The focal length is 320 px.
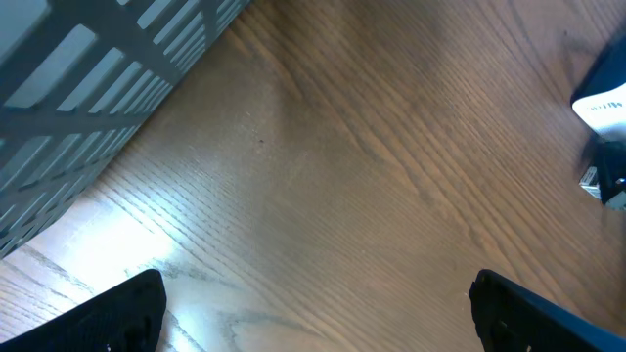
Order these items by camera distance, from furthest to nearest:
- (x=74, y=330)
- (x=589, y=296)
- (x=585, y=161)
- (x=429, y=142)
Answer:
(x=589, y=296), (x=585, y=161), (x=429, y=142), (x=74, y=330)

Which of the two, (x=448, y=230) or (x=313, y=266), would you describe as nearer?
(x=313, y=266)

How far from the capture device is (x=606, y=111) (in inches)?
13.72

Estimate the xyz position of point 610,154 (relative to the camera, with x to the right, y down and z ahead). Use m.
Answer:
(0.333, -0.026, 0.354)

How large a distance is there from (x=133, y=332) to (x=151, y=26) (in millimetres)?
115

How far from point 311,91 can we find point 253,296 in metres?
0.209

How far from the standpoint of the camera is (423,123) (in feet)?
1.097

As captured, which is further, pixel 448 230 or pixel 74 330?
pixel 448 230

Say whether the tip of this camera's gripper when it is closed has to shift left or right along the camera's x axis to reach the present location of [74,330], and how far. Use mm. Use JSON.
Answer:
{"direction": "left", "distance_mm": 49}

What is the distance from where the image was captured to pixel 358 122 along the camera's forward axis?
12.50 inches

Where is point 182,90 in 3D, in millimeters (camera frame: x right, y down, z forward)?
(-116, -76, 276)

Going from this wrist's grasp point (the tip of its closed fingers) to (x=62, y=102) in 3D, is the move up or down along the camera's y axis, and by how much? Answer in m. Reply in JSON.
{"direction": "up", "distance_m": 0.060}

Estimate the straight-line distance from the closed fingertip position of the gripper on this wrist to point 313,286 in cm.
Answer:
24.7

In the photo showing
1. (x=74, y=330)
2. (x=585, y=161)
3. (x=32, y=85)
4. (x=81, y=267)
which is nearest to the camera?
(x=74, y=330)

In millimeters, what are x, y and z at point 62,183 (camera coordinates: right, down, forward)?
(-149, 4, 184)

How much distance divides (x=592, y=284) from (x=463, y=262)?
21.2 centimetres

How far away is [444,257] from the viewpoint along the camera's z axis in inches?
14.26

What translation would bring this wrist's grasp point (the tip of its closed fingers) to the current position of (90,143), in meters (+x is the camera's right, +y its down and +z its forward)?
(-0.123, -0.052, 0.078)

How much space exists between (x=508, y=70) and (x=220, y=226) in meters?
0.350

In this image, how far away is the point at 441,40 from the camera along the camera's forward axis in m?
0.328

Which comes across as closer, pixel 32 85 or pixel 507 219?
pixel 32 85

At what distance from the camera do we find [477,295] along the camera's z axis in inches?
3.47

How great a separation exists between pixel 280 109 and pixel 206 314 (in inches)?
8.28

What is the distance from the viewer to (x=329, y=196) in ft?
1.051

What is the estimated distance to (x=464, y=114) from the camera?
34.5 cm

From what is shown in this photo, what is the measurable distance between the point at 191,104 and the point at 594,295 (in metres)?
0.557

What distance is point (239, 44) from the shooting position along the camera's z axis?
0.925ft
